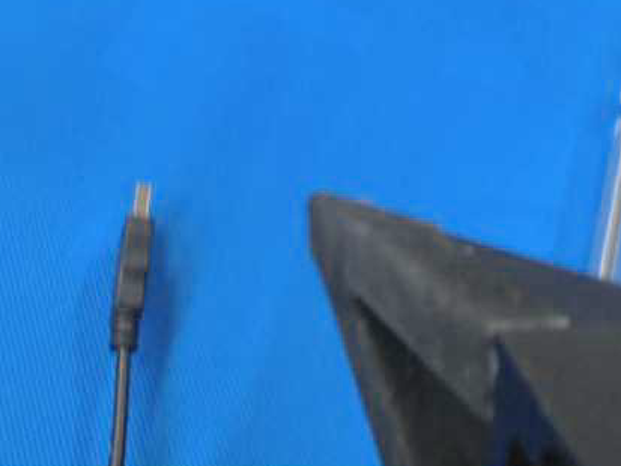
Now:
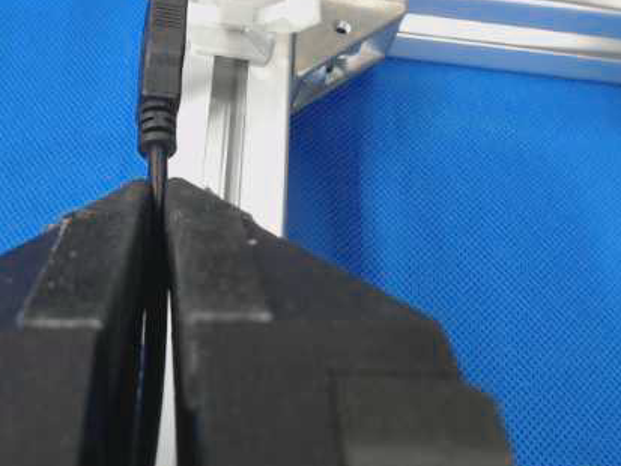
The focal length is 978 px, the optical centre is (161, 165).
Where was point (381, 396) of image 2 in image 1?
on the gripper
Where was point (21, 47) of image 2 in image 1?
[483, 120]
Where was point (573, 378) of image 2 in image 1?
out of view
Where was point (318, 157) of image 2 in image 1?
out of view
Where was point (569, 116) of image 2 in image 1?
out of view
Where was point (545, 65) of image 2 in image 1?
out of view
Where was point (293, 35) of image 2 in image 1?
out of view
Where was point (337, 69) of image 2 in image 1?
out of view
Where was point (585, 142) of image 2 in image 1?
out of view
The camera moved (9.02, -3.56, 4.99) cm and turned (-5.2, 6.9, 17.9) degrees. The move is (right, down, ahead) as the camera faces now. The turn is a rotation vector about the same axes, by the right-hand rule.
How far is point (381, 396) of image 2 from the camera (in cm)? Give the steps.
In image 1: it moves with the camera, so can't triangulate
Depth by eye ≈ 8.1 cm
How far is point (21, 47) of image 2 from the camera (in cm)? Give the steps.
In image 1: (483, 120)
Lens distortion: small
Corrected for the turn = (483, 120) rotated by (5.2, -6.9, -17.9) degrees = (320, -43)
Shift in x = 320 - 21 = 299 px
Pixels from centre = 320 - 161 = 159 px
Depth = (focal length × move right - pixels from centre × move ahead) / shift = (978 × 9.02 - 159 × 4.99) / 299 = (8821.56 - 793.41) / 299 = 8028.15 / 299 = 26.8 cm
